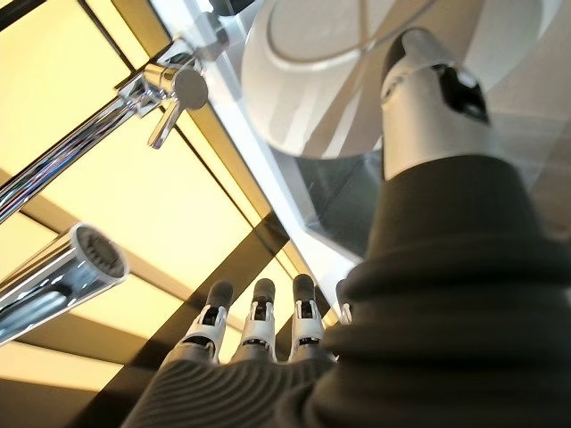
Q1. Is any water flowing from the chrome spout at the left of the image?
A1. No, none is flowing.

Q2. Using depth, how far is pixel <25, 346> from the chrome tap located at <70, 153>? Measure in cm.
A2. 30.9 centimetres

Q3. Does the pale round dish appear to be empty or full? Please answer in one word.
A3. Empty

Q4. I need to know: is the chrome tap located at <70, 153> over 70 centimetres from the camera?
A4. no

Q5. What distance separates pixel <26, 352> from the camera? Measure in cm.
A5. 41.4 centimetres

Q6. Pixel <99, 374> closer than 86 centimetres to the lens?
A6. yes

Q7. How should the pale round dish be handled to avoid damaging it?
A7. Grip its rim gently but securely.

